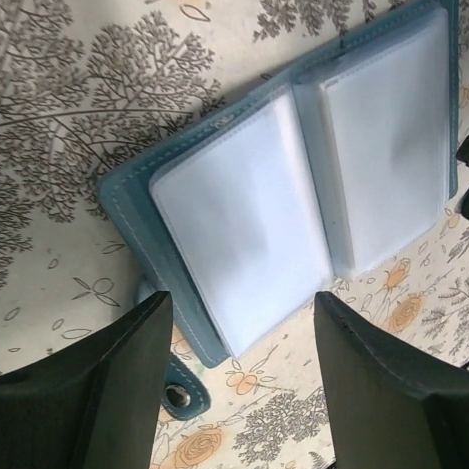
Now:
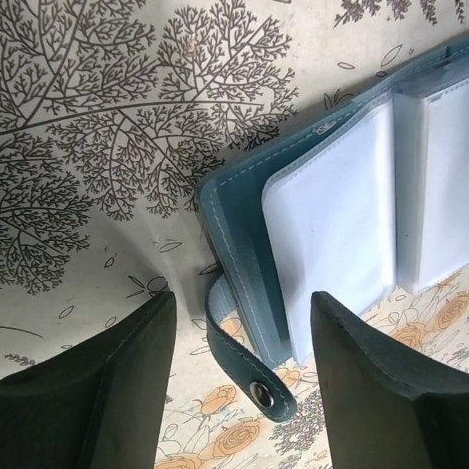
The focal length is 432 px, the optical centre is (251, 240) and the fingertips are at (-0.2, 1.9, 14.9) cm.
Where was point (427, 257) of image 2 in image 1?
[359, 243]
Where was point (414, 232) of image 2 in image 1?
[340, 219]
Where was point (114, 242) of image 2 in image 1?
[57, 244]
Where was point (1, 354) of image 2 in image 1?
out of view
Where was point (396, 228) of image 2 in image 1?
[321, 217]
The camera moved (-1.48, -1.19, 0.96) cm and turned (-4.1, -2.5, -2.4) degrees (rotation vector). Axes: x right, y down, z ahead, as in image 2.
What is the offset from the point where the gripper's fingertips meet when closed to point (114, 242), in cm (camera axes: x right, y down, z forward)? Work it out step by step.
In image 1: (57, 244)
Lens distortion: small
With the camera's turn undone = (57, 244) rotated by (4.1, 2.5, 2.4) degrees = (79, 206)
Shift in y = 206 - 242 = -36 px
Pixels from centre = 206 - 240 = -34 px
Depth = (focal length * move down - pixels from centre * move ahead) / shift = (432 * (-1.19) - (-34) * 0.96) / (-36) = (-514.08 - (-32.64)) / (-36) = -481.44 / (-36) = 13.4 cm
Right of the camera = (x - centre x) * depth / focal length = (114 - 251) * 13.4 / 432 = -4.2 cm
Down from the camera = (y - centre y) * depth / focal length = (242 - 240) * 13.4 / 432 = 0.1 cm
Offset = (right, down, depth) - fingertips = (-4.2, 0.1, 13.4) - (-0.2, 1.9, 14.9) = (-4.0, -1.8, -1.5) cm
Would closing now pinch that exact spot? no
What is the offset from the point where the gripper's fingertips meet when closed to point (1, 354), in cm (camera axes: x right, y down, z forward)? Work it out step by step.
In image 1: out of view, so can't triangulate
Estimated depth ~ 13.2 cm
Right of the camera = (x - centre x) * depth / focal length = (1 - 251) * 13.2 / 432 = -7.6 cm
Down from the camera = (y - centre y) * depth / focal length = (354 - 240) * 13.2 / 432 = 3.5 cm
Offset = (right, down, depth) - fingertips = (-7.6, 3.5, 13.2) - (-0.2, 1.9, 14.9) = (-7.4, 1.6, -1.7) cm
Would closing now pinch that exact spot? no
